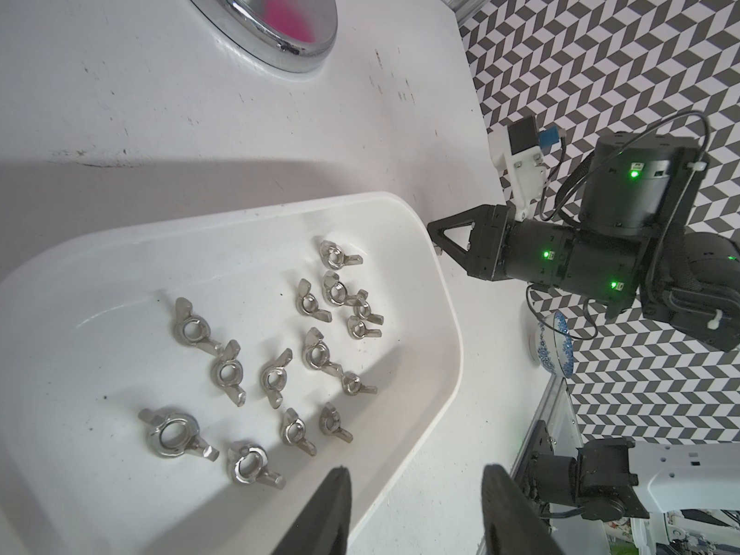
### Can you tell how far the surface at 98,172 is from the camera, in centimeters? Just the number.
17.2

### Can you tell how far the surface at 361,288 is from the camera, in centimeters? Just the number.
26.5

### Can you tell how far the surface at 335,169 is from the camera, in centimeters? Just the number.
28.8

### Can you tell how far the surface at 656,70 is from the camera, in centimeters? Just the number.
47.2

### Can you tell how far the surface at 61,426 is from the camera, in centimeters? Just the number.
14.2

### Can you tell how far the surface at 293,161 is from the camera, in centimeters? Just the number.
25.8

